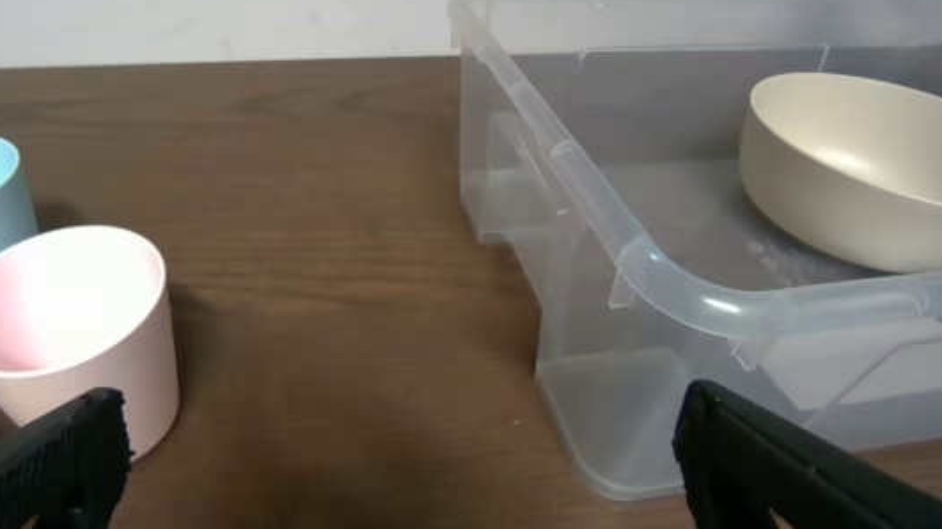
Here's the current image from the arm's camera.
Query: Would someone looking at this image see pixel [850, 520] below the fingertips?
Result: Yes.
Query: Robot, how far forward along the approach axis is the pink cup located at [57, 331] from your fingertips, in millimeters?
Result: 133 mm.
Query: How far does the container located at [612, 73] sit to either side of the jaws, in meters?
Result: Right by 0.147 m.
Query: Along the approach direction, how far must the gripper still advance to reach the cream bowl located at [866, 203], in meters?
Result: 0.209 m.
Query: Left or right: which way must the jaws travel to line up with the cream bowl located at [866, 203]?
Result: Right.
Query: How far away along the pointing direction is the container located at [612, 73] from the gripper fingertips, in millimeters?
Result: 312 mm.
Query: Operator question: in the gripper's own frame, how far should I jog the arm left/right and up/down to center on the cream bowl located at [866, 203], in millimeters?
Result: Right by 258 mm / down by 60 mm.
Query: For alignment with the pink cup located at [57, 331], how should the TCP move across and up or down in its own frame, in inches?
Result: Left by 5.8 in / down by 3.4 in.
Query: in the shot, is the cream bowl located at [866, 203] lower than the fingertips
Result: No.
